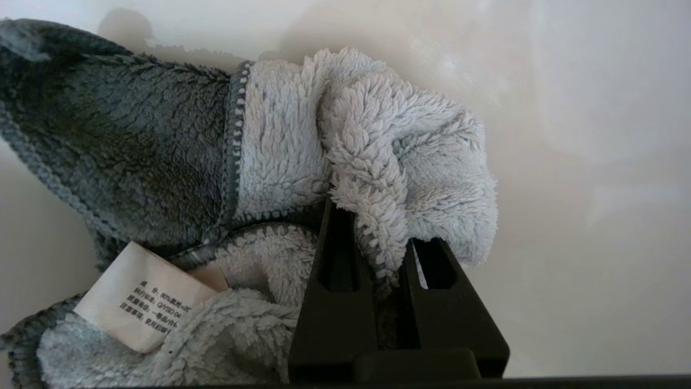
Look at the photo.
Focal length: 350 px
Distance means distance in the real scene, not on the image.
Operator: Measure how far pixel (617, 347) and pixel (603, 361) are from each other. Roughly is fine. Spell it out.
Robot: one centimetre
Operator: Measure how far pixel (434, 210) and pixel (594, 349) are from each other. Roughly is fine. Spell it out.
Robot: fourteen centimetres
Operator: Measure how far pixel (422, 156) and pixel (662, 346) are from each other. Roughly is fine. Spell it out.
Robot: twenty centimetres
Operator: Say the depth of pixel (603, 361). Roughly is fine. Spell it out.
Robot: eighteen centimetres
